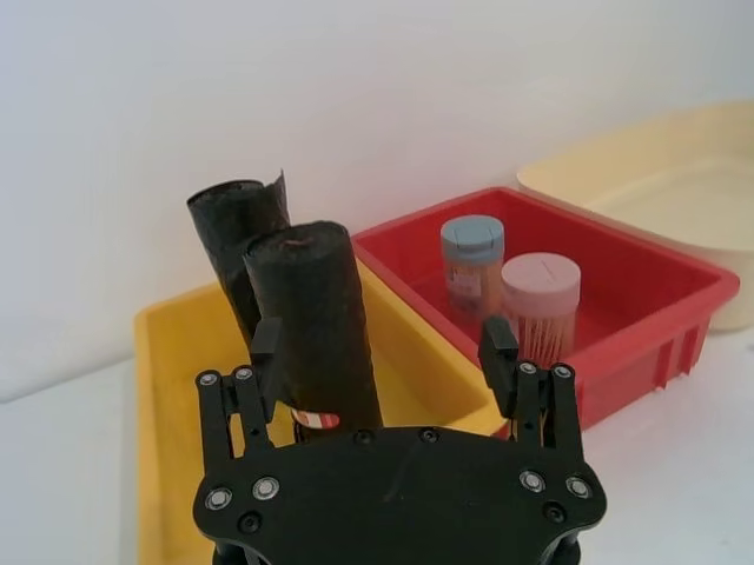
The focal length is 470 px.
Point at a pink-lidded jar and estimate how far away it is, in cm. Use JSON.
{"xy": [540, 281], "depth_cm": 29.7}
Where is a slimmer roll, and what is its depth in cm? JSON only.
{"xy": [302, 265], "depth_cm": 19.4}
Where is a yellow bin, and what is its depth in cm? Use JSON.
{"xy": [430, 385], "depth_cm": 29.9}
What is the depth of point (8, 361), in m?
0.38
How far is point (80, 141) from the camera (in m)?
0.32
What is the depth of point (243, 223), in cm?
26.0
